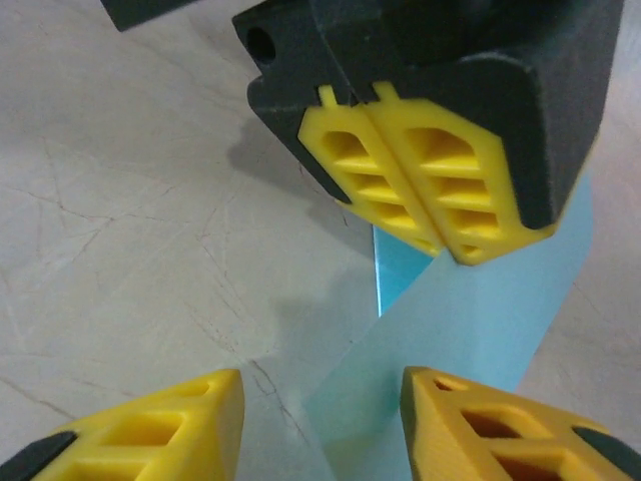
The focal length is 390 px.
Hey, which is nearer the camera, pixel (304, 252) or pixel (131, 310)?
a) pixel (131, 310)
b) pixel (304, 252)
a) pixel (131, 310)
pixel (306, 330) vs pixel (257, 102), which is further away
a) pixel (257, 102)
b) pixel (306, 330)
b) pixel (306, 330)
Please report the distance between the lens and pixel (427, 108).
a) 5.4 centimeters
b) 1.9 centimeters
c) 1.1 centimeters
d) 3.2 centimeters
a) 5.4 centimeters
Pixel (293, 161) and pixel (304, 252): distance?
a) 3.9 centimeters
b) 9.4 centimeters
c) 6.0 centimeters
a) 3.9 centimeters
Now find how far pixel (427, 108) is from pixel (209, 31).
a) 3.2 centimeters
b) 8.8 centimeters
c) 14.5 centimeters
d) 5.4 centimeters
c) 14.5 centimeters
